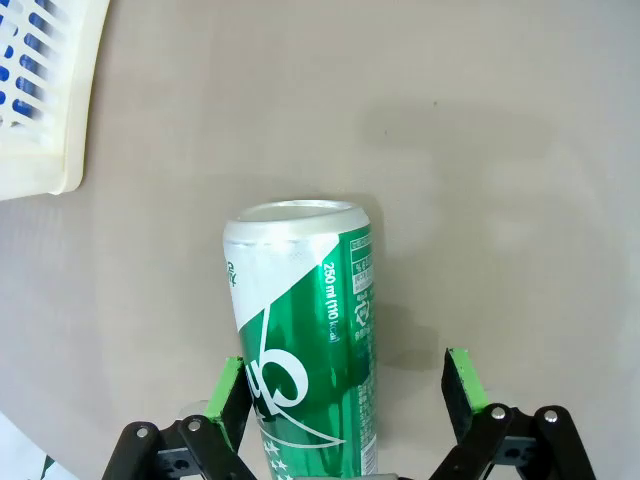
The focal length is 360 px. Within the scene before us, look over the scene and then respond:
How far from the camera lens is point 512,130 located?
11.4 centimetres

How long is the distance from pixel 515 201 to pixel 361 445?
0.351ft

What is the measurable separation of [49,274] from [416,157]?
239mm

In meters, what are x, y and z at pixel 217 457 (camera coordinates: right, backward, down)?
(-0.026, -0.075, 0.050)

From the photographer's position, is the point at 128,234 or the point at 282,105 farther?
the point at 128,234

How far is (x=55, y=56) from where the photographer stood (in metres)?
0.126

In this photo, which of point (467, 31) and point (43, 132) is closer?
point (467, 31)

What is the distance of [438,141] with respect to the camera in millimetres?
122

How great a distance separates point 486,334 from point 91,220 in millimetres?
207

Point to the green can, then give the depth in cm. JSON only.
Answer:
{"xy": [300, 340], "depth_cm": 10.6}

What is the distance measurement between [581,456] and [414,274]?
0.089 meters

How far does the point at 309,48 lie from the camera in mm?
126

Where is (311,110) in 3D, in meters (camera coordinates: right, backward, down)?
(-0.005, -0.132, -0.052)

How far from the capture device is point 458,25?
0.109 m

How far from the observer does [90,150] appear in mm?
164

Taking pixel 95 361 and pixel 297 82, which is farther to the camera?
pixel 95 361

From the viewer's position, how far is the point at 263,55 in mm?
131

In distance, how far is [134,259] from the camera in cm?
17.1
